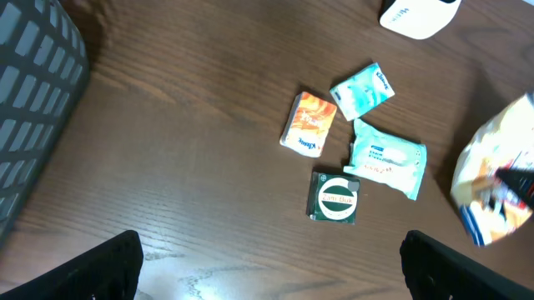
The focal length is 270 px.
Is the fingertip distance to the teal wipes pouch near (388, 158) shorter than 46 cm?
Yes.
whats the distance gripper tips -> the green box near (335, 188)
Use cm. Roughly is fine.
Approximately 28 cm.
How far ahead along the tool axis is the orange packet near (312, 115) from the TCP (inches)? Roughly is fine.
Approximately 10 in.
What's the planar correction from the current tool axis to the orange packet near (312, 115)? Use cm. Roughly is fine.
Right by 6 cm / down by 4 cm.
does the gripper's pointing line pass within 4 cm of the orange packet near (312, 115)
No.
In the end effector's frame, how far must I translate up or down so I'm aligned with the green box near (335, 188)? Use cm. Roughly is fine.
Down by 13 cm.
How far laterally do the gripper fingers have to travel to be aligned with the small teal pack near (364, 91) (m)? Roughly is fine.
Right by 0.13 m.
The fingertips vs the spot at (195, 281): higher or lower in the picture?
Higher.
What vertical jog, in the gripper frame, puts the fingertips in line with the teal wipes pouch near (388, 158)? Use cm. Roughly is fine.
Down by 10 cm.
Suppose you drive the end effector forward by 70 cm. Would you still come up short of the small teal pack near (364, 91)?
No.
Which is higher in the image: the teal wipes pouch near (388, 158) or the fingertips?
The teal wipes pouch near (388, 158).
